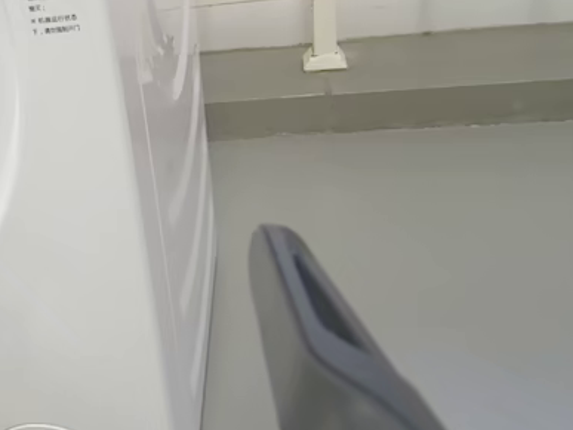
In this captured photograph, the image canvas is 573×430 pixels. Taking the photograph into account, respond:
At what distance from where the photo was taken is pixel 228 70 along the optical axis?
1.282m

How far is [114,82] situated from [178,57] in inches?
9.60

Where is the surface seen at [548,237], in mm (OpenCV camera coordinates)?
(304, 23, 1003)

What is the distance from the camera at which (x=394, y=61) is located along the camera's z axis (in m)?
1.319

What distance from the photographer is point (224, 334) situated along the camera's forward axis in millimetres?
842

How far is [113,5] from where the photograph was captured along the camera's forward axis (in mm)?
382

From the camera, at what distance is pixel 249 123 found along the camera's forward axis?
48.35 inches

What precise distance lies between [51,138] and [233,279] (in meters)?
0.516

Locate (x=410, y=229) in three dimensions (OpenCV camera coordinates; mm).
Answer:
(151, 16, 1025)

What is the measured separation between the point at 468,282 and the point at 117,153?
1.959 feet

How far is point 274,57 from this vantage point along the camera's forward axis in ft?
4.297

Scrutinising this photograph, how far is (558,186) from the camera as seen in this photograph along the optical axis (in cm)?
110.7

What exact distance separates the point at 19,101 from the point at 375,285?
0.590m

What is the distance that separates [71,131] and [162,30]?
0.164 m

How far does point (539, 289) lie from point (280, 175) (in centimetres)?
38.8

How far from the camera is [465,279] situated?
3.070 feet

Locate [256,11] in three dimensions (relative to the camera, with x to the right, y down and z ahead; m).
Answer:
(-0.048, -0.350, 1.269)

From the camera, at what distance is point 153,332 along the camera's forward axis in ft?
1.639
